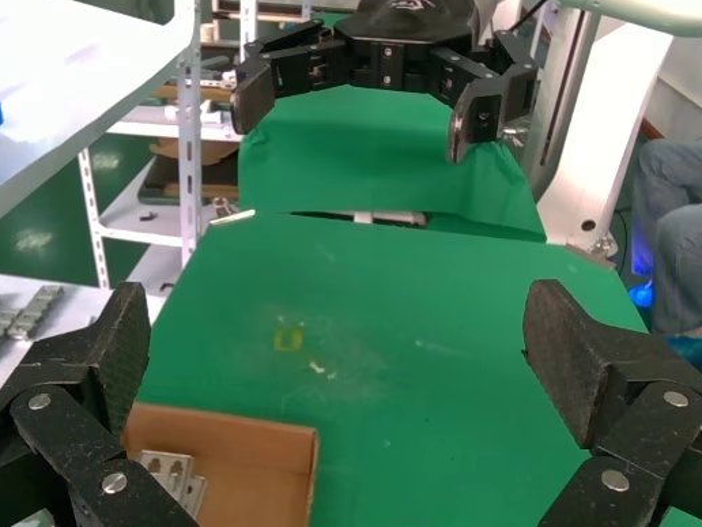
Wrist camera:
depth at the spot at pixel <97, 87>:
52.3 cm
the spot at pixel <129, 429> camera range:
52.2 cm
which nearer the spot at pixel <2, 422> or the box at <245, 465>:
the spot at pixel <2, 422>
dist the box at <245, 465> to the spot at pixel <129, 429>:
11.0 cm
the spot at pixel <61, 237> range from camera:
217.1 cm
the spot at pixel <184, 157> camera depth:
78.2 cm
